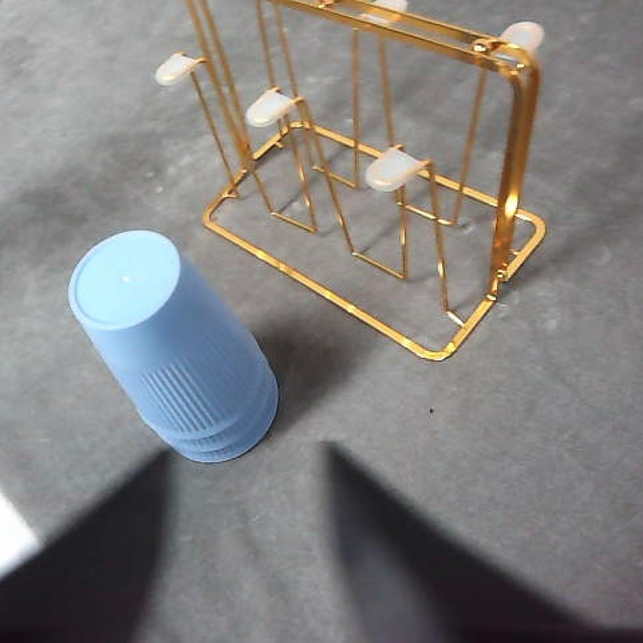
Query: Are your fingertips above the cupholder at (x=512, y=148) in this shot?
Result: No.
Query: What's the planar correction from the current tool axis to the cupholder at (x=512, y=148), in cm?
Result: The gripper should go 12.8 cm right and 4.3 cm up.
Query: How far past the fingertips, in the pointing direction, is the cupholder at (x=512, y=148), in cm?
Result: Estimated 19.8 cm.
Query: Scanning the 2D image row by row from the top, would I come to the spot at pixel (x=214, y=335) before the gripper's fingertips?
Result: Yes.
